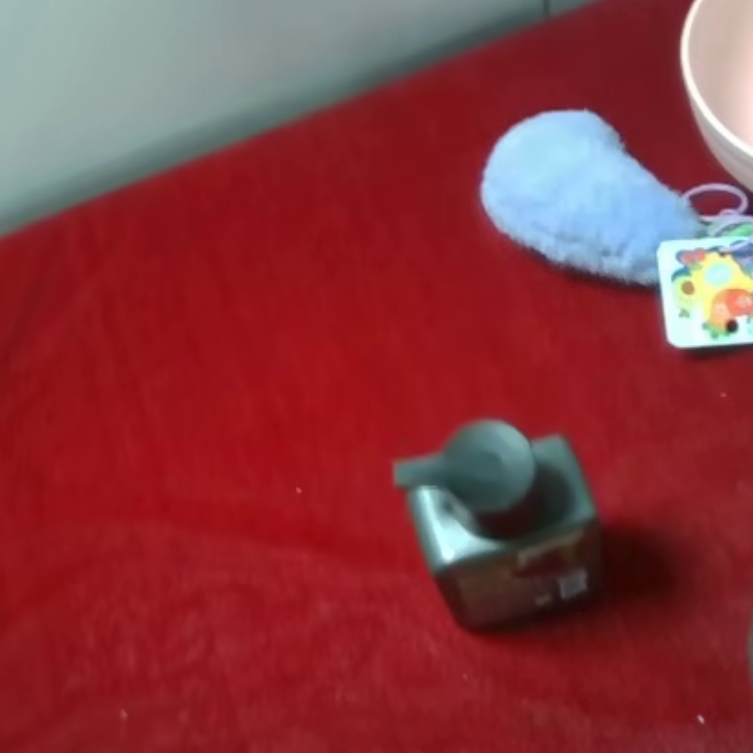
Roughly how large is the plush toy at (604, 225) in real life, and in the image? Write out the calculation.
True size ≈ 9.6 cm
Edges: (508, 131), (657, 277)
Size in the image = √((657 − 508)² + (277 − 131)²) = 209 px
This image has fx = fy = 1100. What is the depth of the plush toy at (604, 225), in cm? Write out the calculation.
Depth = focal length × true size / size in the image = 1100 × 9.6 / 209 = 50.5 cm
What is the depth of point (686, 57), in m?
0.503
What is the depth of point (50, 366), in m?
0.574
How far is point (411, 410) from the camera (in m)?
0.518
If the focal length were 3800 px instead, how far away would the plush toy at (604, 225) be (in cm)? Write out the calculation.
Depth = focal length × true size / size in the image = 3800 × 9.6 / 209 = 174.5 cm
